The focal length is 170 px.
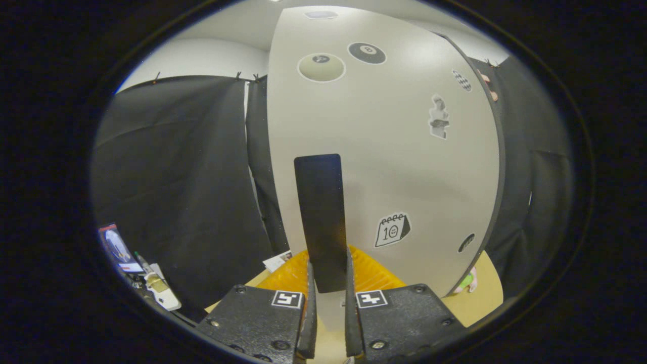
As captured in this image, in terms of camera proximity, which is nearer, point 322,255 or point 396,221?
point 322,255

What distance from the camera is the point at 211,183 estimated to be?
820 millimetres

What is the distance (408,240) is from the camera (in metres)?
0.183

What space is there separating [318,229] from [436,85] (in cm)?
25.6

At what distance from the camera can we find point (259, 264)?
1025mm

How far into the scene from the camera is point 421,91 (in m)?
0.151

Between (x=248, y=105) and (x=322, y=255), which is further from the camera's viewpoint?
(x=248, y=105)

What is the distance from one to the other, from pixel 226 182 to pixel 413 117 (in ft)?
3.453

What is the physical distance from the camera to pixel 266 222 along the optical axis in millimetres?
1109

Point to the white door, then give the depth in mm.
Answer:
(383,151), 163 mm

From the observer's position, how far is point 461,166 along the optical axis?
17.6 cm

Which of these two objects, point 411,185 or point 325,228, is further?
point 411,185

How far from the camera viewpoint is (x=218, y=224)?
0.849 metres

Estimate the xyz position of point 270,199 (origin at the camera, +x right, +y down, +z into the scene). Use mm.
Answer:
(-394, 87, 1070)

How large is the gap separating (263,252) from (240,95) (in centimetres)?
133.1

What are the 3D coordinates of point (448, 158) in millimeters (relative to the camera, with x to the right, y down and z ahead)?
(157, -44, 172)

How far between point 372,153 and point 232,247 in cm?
111.5

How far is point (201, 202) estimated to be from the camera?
77.3 centimetres
